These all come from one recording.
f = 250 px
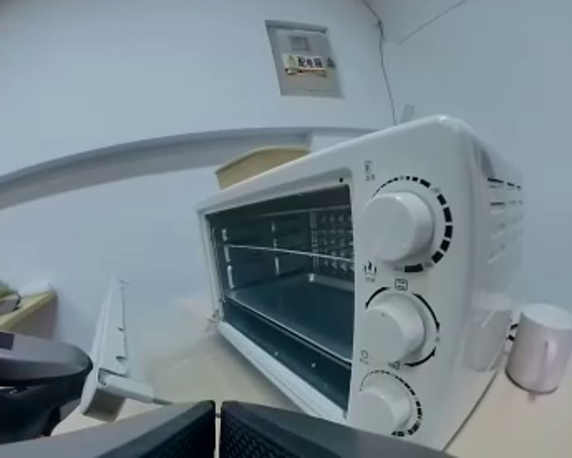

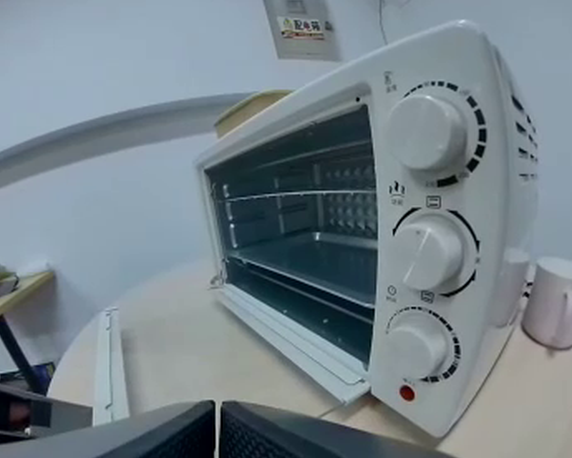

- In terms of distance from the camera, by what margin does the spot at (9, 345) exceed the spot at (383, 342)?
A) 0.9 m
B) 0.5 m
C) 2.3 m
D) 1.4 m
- B) 0.5 m
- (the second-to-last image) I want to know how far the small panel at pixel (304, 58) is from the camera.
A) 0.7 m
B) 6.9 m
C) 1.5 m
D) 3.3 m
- C) 1.5 m
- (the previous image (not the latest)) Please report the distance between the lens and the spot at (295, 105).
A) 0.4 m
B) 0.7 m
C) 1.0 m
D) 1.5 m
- D) 1.5 m
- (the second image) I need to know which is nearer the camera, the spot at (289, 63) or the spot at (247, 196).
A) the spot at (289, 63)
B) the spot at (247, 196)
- B) the spot at (247, 196)
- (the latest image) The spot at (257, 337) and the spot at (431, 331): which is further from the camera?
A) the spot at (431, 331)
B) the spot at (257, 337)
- B) the spot at (257, 337)
